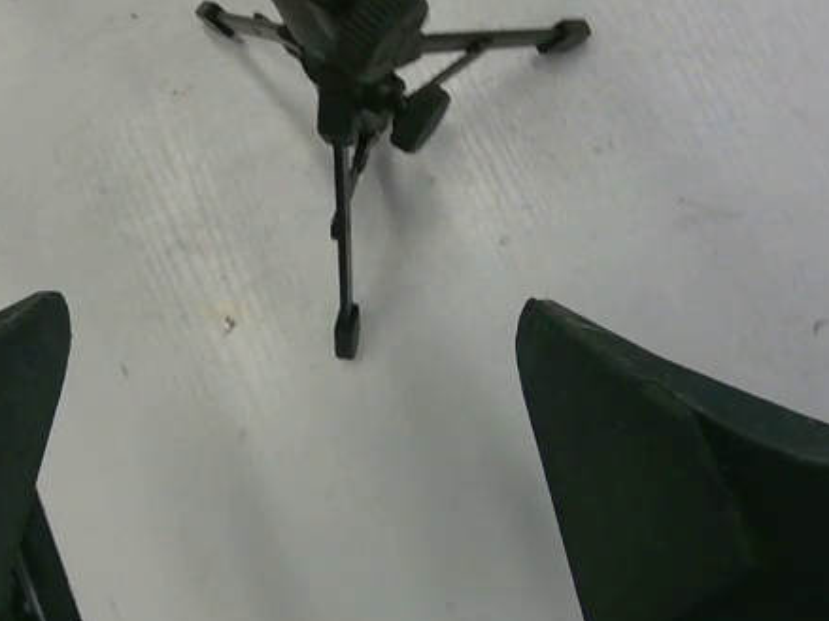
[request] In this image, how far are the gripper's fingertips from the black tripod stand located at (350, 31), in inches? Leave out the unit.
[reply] 2
